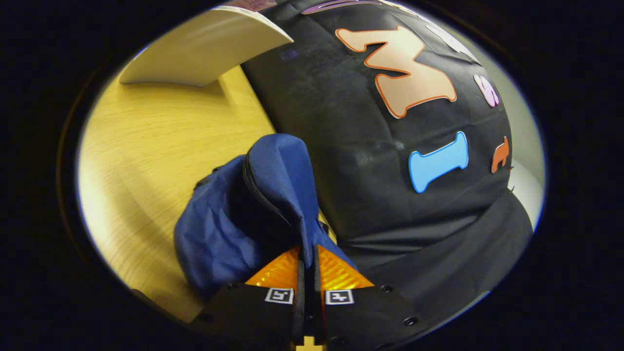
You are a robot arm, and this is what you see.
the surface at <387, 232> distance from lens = 22.2 inches
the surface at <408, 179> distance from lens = 17.9 inches
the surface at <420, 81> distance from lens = 11.6 inches
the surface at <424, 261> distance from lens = 21.1 inches
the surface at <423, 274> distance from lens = 19.2 inches
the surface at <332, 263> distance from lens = 4.0 inches
